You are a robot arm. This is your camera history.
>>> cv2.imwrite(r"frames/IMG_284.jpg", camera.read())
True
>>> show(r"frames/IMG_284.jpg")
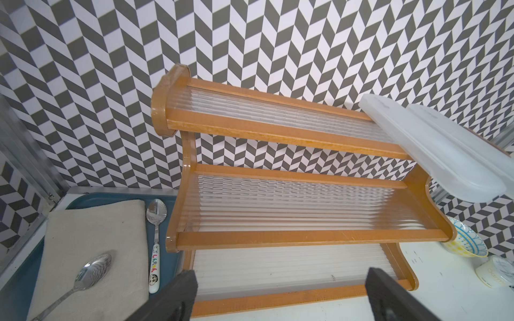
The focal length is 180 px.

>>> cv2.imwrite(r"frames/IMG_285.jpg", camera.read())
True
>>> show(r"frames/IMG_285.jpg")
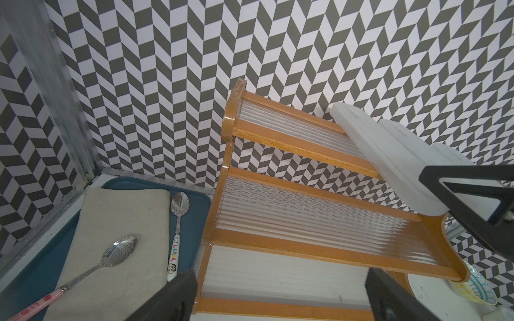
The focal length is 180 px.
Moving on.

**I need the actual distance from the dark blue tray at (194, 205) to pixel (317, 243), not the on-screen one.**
~30.2 centimetres

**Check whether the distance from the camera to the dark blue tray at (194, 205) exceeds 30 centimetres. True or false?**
true

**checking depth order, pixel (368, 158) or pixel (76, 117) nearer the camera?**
pixel (368, 158)

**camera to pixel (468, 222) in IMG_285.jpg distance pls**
~14.3 centimetres

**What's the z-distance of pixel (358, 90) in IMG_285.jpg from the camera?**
~36.1 centimetres

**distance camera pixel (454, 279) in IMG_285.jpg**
~34.6 centimetres

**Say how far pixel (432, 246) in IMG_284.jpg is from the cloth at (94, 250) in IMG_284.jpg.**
~82.4 centimetres

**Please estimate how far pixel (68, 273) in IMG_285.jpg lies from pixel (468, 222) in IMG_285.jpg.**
~51.7 centimetres

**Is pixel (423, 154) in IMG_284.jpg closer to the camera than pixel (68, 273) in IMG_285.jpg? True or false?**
true

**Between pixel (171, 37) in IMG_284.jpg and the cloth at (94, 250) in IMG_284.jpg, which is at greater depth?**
the cloth at (94, 250) in IMG_284.jpg

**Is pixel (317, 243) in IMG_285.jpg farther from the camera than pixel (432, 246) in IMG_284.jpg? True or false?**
false

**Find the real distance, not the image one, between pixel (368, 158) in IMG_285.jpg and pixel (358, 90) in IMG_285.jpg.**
~19.2 centimetres

